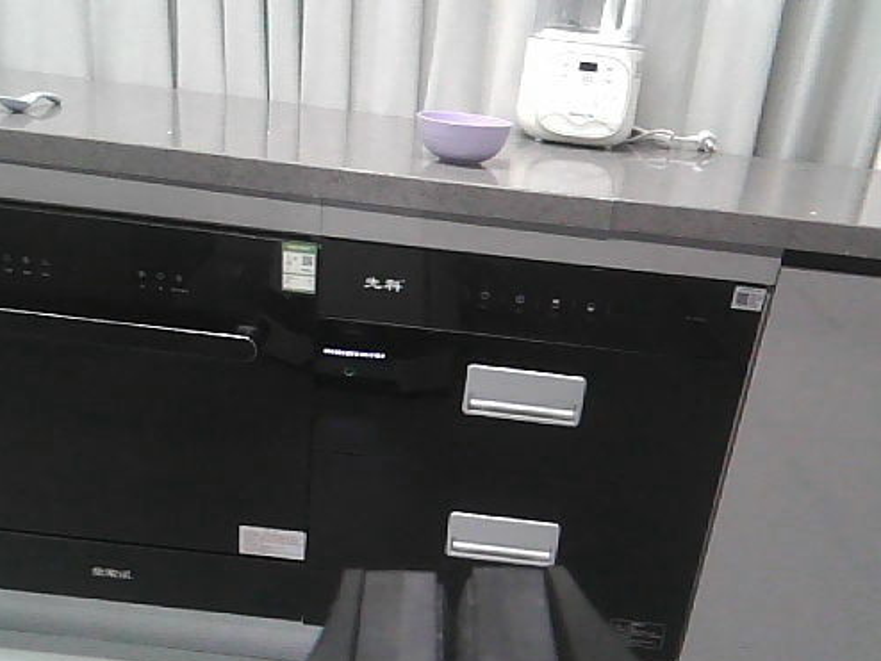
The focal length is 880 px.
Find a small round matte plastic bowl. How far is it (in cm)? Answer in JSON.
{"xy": [462, 138], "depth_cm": 117.3}
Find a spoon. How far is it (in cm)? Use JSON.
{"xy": [15, 102], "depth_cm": 120.6}
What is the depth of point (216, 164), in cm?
110.1
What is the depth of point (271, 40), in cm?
163.4
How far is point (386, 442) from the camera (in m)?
1.249
